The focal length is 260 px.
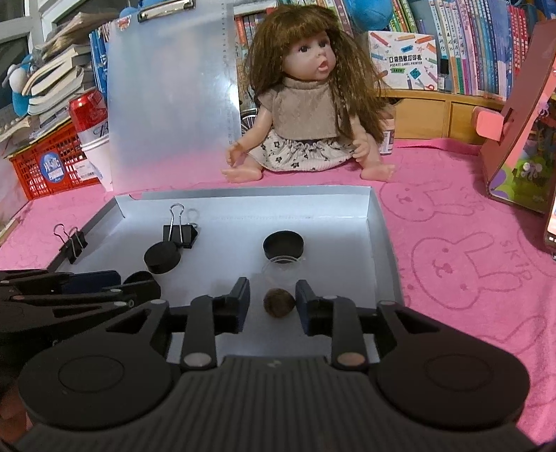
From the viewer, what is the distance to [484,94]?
32.9 cm

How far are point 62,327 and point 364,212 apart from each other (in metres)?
0.238

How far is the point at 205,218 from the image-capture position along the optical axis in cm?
26.3

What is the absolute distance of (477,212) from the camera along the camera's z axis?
22.6 cm

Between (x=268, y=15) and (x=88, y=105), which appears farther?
(x=88, y=105)

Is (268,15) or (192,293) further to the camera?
(268,15)

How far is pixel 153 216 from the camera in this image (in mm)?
280

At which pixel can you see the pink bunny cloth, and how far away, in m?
(454, 250), 0.192 m

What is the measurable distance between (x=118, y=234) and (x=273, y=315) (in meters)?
0.215

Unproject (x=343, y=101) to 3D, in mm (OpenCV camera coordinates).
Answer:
(81, -154, 292)

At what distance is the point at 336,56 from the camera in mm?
269

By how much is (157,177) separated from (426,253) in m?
0.360

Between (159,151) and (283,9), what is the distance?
10.45 inches

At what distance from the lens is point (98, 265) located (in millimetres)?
226

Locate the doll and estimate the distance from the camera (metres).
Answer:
(303, 112), 0.311 metres

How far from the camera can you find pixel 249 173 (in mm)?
327

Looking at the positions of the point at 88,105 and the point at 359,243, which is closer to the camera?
the point at 359,243

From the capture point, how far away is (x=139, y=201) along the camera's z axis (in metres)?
0.279

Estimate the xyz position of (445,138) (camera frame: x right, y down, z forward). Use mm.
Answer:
(281, -146, 359)
